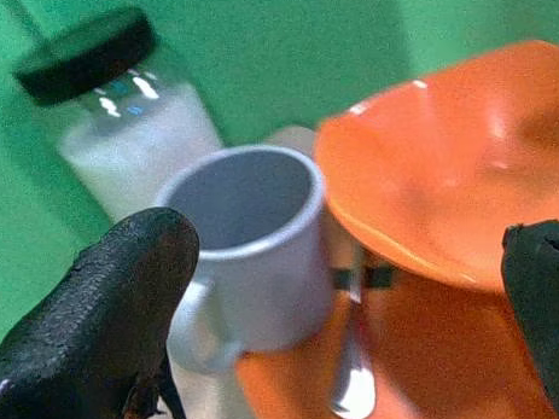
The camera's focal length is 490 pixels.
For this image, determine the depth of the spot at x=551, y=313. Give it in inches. Approximately 3.1 inches.
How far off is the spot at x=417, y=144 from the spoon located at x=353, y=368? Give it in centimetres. Approximately 12.7 centimetres.
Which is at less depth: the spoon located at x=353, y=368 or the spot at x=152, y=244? The spot at x=152, y=244.
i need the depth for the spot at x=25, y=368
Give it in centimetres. Approximately 5.8 centimetres.
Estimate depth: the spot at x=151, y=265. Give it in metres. Approximately 0.080 metres.
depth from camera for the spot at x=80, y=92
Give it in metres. Approximately 0.292 metres.
